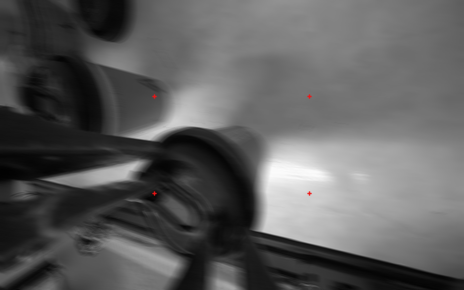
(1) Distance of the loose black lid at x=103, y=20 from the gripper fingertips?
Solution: approximately 295 millimeters
